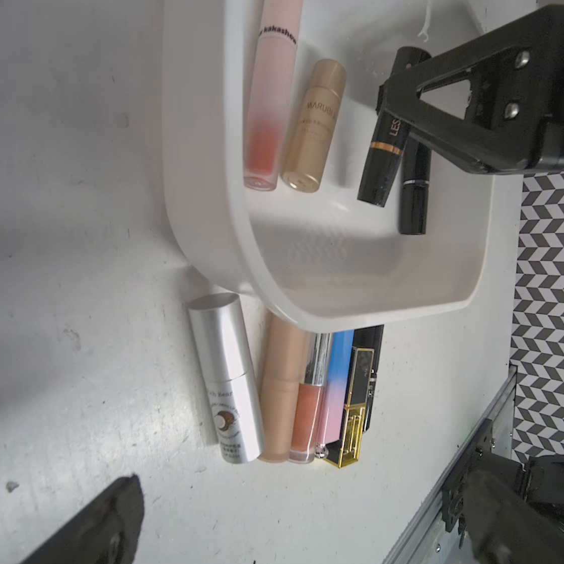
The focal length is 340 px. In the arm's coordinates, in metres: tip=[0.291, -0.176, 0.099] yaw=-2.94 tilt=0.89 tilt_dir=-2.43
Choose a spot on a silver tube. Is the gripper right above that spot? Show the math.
Silver tube: at (229, 380)
Going straight down, the gripper lands at: (153, 401)
Offset right in the image ~ 0.027 m
Offset up in the image ~ 0.008 m
Image right, in the arm's axes = (cos(yaw), sin(yaw)) = (cos(-2.94), sin(-2.94)) = (-0.980, -0.200)
Image up, in the arm's axes = (-sin(yaw), cos(yaw)) = (0.200, -0.980)
Move = offset right * image right + offset up * image up = 0.027 * (-0.980, -0.200) + 0.008 * (0.200, -0.980) = (-0.025, -0.013) m
Target = tip + move = (0.291, -0.176) + (-0.025, -0.013) = (0.266, -0.189) m
Distance to move = sqrt((-0.025)**2 + (-0.013)**2) = 0.028 m
Lined up (within 0.02 m)? 0.028 >= 0.02, so no
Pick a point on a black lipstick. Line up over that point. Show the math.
Black lipstick: at (381, 166)
Going straight down, the gripper lands at: (153, 401)
Offset right in the image ~ 0.120 m
Offset up in the image ~ 0.110 m
Image right, in the arm's axes = (cos(yaw), sin(yaw)) = (cos(-2.94), sin(-2.94)) = (-0.980, -0.200)
Image up, in the arm's axes = (-sin(yaw), cos(yaw)) = (0.200, -0.980)
Move = offset right * image right + offset up * image up = 0.120 * (-0.980, -0.200) + 0.110 * (0.200, -0.980) = (-0.096, -0.132) m
Target = tip + move = (0.291, -0.176) + (-0.096, -0.132) = (0.195, -0.308) m
Distance to move = sqrt((-0.096)**2 + (-0.132)**2) = 0.163 m
Lined up to begin with (within 0.02 m)? 0.163 >= 0.02, so no
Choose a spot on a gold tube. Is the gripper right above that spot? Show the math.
Gold tube: at (313, 124)
Going straight down, the gripper lands at: (153, 401)
Offset right in the image ~ 0.086 m
Offset up in the image ~ 0.129 m
Image right, in the arm's axes = (cos(yaw), sin(yaw)) = (cos(-2.94), sin(-2.94)) = (-0.980, -0.200)
Image up, in the arm's axes = (-sin(yaw), cos(yaw)) = (0.200, -0.980)
Move = offset right * image right + offset up * image up = 0.086 * (-0.980, -0.200) + 0.129 * (0.200, -0.980) = (-0.058, -0.144) m
Target = tip + move = (0.291, -0.176) + (-0.058, -0.144) = (0.233, -0.320) m
Distance to move = sqrt((-0.058)**2 + (-0.144)**2) = 0.155 m
Lined up (within 0.02 m)? 0.155 >= 0.02, so no
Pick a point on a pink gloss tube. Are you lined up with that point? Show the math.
Pink gloss tube: at (271, 87)
Going straight down, the gripper lands at: (153, 401)
Offset right in the image ~ 0.056 m
Offset up in the image ~ 0.140 m
Image right, in the arm's axes = (cos(yaw), sin(yaw)) = (cos(-2.94), sin(-2.94)) = (-0.980, -0.200)
Image up, in the arm's axes = (-sin(yaw), cos(yaw)) = (0.200, -0.980)
Move = offset right * image right + offset up * image up = 0.056 * (-0.980, -0.200) + 0.140 * (0.200, -0.980) = (-0.027, -0.148) m
Target = tip + move = (0.291, -0.176) + (-0.027, -0.148) = (0.264, -0.324) m
Distance to move = sqrt((-0.027)**2 + (-0.148)**2) = 0.150 m
Lined up (within 0.02 m)? 0.150 >= 0.02, so no
